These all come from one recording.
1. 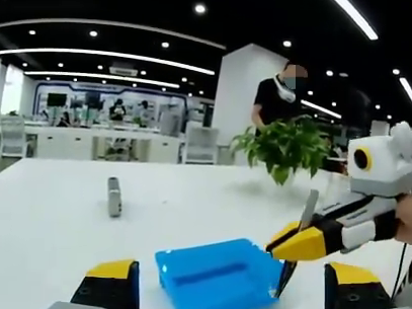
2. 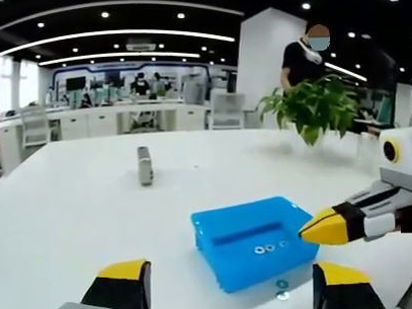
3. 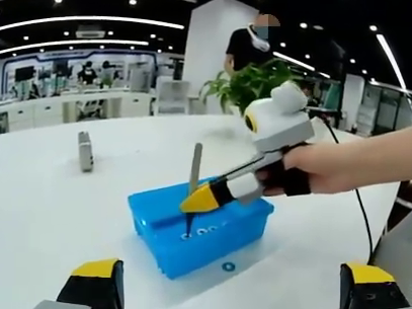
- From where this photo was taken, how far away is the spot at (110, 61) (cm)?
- 459 centimeters
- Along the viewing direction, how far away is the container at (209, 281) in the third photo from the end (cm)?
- 29 centimeters
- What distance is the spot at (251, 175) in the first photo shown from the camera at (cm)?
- 114 centimeters
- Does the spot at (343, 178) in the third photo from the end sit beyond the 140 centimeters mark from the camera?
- no
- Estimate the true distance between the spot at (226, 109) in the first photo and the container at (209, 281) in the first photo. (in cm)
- 351 centimeters
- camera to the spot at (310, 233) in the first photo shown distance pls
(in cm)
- 16 centimeters
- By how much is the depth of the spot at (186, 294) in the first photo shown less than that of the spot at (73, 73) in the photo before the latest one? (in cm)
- 472 centimeters
